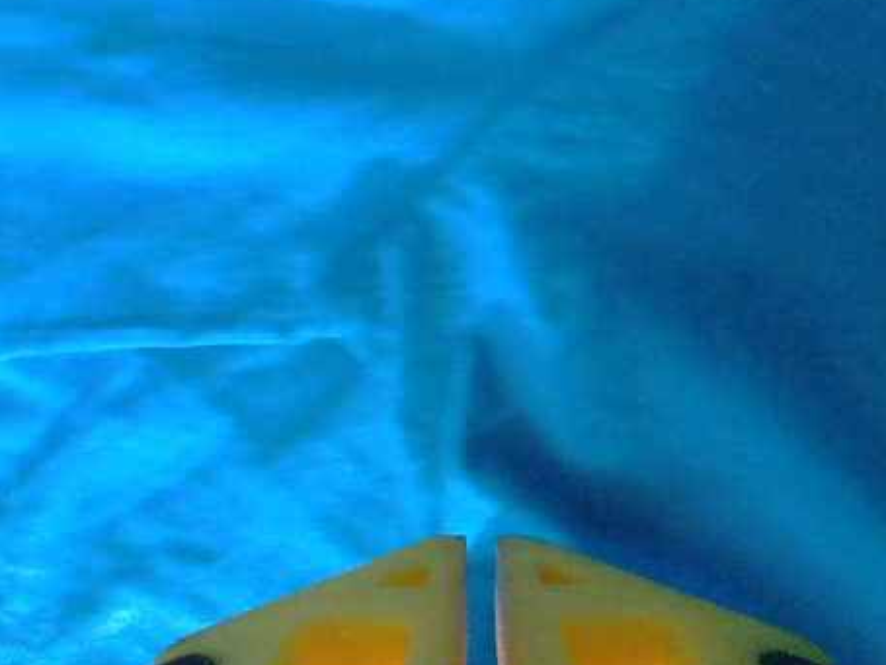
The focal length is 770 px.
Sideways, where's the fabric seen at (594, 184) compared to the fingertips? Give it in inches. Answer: 0.7 inches right.
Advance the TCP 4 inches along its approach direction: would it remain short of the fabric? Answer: No.
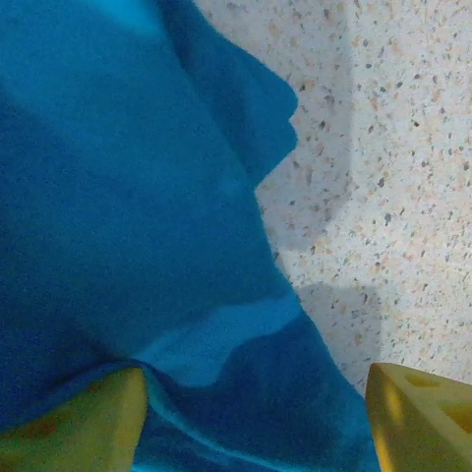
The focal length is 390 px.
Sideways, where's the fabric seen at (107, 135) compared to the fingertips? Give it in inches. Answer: 1.1 inches left.
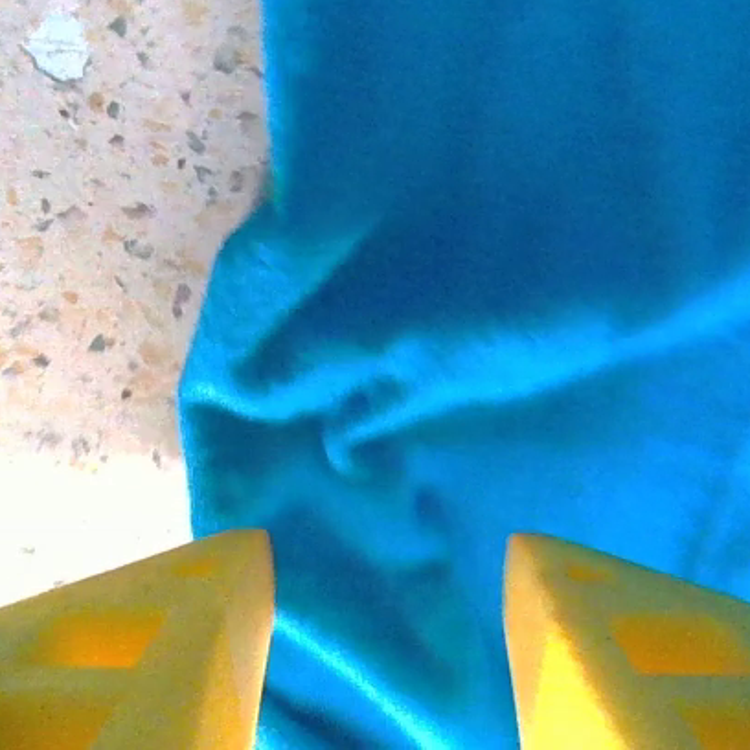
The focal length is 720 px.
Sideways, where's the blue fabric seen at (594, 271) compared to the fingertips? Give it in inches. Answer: 1.2 inches right.
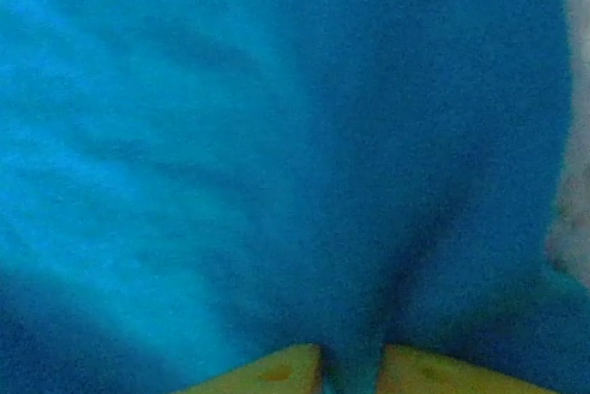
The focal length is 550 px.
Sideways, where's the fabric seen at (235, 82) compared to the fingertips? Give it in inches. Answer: 0.7 inches left.
